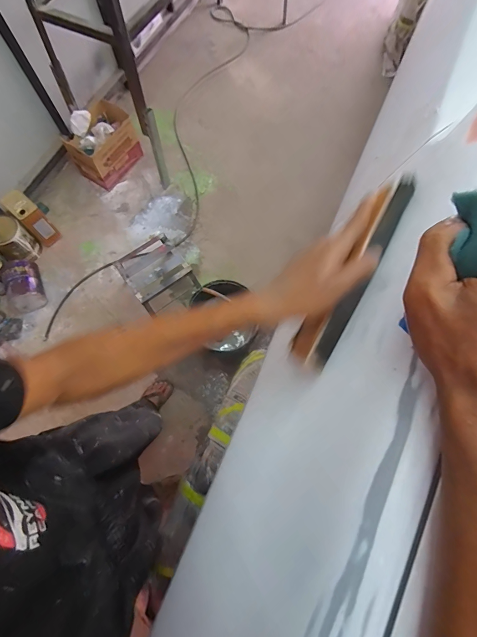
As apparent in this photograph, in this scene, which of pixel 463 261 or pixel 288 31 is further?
pixel 288 31

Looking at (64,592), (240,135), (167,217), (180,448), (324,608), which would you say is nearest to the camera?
(324,608)

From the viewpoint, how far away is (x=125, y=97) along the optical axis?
2011mm

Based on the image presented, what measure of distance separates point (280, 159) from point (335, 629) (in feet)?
6.899

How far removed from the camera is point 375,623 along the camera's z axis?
210 mm

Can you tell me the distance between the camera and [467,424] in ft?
0.612

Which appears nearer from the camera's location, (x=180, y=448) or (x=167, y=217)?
(x=180, y=448)

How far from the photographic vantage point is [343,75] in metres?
1.982

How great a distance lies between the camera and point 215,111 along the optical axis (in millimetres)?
1988

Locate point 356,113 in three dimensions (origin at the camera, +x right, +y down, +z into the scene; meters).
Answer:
(0.711, -1.238, 1.916)

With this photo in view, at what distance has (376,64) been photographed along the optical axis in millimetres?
1936

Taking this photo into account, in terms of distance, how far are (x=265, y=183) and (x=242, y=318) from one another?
175.8cm

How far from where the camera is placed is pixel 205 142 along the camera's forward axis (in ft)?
6.331

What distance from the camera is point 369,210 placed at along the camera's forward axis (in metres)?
0.361

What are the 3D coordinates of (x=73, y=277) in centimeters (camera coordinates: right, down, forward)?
(-85.5, -21.0, 164.0)

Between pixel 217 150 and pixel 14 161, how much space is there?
1057 mm

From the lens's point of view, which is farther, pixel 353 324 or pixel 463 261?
pixel 353 324

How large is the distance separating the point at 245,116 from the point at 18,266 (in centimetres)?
157.9

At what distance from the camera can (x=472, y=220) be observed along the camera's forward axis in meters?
0.191

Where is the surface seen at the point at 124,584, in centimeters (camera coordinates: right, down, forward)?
(-17.1, 40.1, 47.9)

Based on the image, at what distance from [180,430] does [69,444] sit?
3.276ft

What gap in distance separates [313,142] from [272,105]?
0.383 meters

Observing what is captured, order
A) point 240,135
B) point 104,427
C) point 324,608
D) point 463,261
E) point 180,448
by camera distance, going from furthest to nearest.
point 240,135, point 180,448, point 104,427, point 324,608, point 463,261
